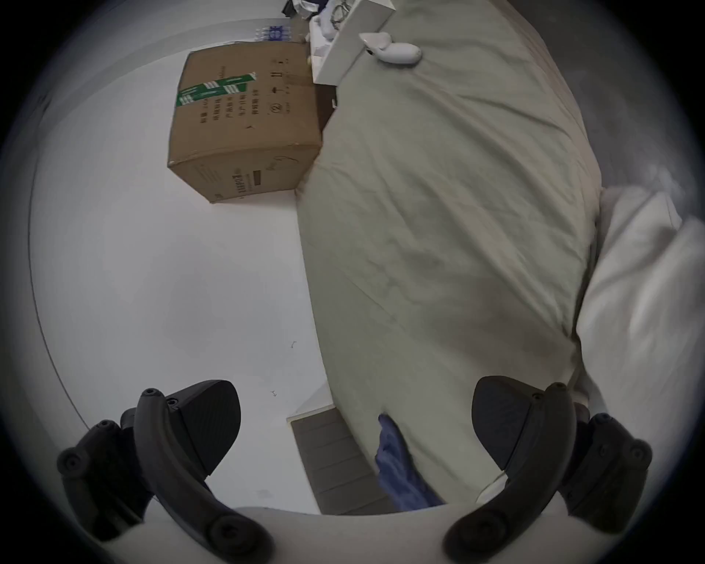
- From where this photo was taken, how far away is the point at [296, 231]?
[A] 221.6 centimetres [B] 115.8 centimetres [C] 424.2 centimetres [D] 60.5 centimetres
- B
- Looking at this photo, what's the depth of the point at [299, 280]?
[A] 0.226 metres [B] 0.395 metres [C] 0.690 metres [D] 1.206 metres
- D
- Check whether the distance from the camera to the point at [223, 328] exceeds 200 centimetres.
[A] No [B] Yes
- A
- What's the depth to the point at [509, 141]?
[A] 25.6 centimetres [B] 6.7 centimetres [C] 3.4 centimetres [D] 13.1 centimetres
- D
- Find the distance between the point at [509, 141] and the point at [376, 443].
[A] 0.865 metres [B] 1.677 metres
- A
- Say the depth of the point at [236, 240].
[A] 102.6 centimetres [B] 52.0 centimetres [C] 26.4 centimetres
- A
